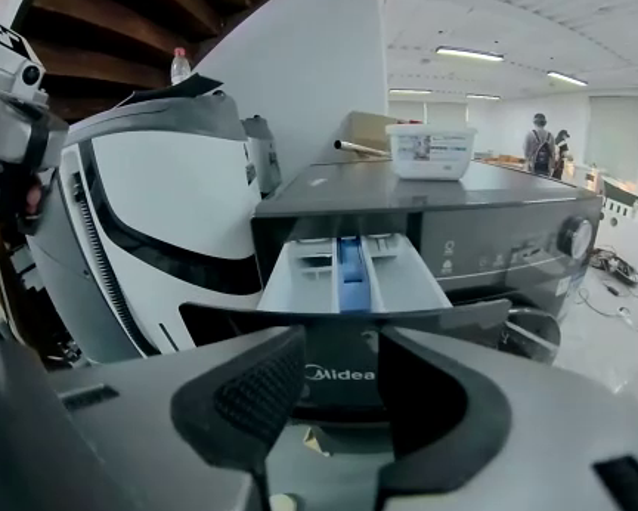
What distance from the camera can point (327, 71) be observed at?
48.38 inches

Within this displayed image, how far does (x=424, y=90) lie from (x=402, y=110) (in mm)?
734

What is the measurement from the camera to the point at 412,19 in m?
1.729

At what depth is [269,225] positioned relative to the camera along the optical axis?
266mm

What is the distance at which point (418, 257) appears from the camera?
217 mm

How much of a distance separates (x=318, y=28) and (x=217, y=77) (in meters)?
0.793

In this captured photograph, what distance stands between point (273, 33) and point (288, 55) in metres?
0.200

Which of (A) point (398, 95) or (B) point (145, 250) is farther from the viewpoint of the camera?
(A) point (398, 95)

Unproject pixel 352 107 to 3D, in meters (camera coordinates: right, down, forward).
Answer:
(0.224, -1.056, 1.360)

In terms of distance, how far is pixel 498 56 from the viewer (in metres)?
2.067

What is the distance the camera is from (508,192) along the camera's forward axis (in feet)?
0.815

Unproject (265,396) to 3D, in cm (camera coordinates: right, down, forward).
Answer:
(-2.3, 5.9, 8.8)

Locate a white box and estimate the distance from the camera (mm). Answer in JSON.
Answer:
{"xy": [429, 149], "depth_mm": 329}

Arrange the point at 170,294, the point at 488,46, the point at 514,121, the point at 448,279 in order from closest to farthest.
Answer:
the point at 448,279, the point at 170,294, the point at 488,46, the point at 514,121

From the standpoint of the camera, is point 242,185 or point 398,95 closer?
point 242,185

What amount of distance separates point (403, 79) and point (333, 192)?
5.320 m

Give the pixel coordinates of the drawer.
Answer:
(349, 268)

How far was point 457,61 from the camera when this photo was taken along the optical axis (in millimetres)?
2689

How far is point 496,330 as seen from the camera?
0.113m
